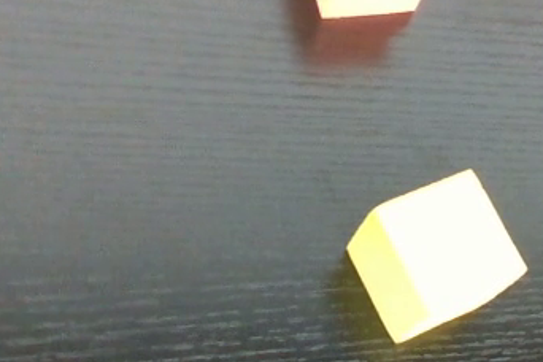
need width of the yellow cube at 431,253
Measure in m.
Around 0.049 m.

